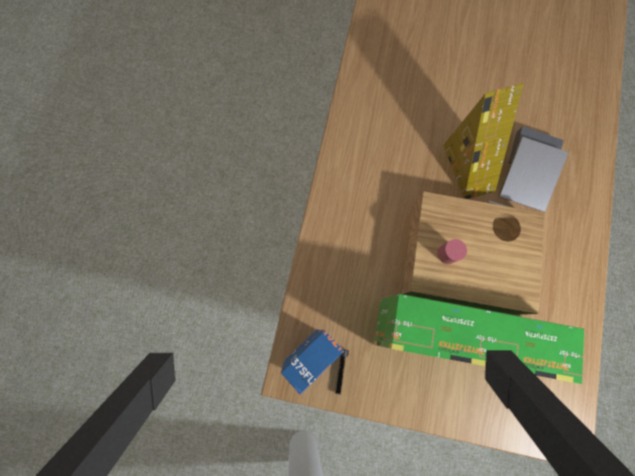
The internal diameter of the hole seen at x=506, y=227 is 5 centimeters.
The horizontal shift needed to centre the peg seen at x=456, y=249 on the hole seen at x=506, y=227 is 11 centimeters.
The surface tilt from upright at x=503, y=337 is 90°.
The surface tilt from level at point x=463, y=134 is 90°.
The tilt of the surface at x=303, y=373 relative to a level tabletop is 0°.
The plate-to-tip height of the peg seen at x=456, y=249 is 4 centimeters.
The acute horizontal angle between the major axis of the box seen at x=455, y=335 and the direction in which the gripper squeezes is 11°.
